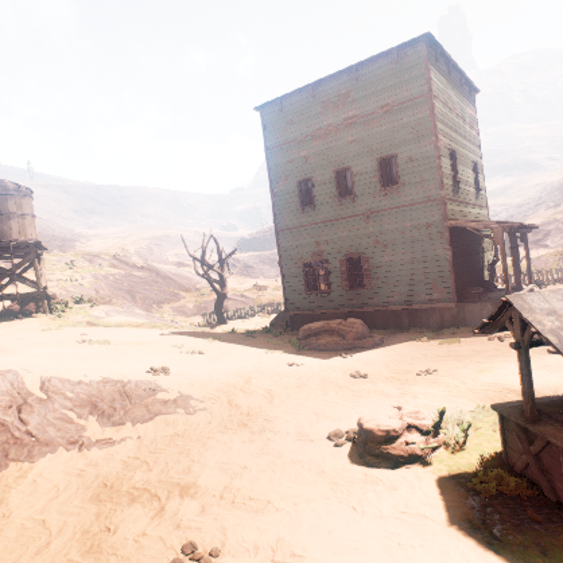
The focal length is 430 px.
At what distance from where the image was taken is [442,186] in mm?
16449

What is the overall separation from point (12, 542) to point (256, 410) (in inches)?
189

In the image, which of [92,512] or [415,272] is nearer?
[92,512]

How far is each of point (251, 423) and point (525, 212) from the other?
71.8 meters

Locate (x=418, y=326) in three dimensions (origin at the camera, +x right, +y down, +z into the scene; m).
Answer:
(5.53, 1.82, 17.65)

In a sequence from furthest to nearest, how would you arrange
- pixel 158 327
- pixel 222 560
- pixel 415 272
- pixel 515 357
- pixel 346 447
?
pixel 158 327
pixel 415 272
pixel 515 357
pixel 346 447
pixel 222 560

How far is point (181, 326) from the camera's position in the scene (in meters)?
22.3

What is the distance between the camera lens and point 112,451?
8029 millimetres

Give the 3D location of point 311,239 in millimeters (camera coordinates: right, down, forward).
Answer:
(1382, -1987, 20071)

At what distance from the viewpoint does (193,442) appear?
8.23 metres

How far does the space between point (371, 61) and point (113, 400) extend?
629 inches

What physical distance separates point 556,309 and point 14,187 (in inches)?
872

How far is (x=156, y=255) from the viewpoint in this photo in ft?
198

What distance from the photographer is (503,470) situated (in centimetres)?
559

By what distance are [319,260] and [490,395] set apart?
11.7m

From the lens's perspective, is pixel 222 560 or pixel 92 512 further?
pixel 92 512

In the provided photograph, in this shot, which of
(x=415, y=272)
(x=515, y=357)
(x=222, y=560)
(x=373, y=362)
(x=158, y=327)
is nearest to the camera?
(x=222, y=560)

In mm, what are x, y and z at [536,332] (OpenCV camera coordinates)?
(2803, 553, 4816)

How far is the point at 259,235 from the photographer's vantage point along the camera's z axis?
72253 millimetres

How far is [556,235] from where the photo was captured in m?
56.2

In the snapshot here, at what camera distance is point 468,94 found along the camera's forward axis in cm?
2156

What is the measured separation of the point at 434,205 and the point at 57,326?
1694cm
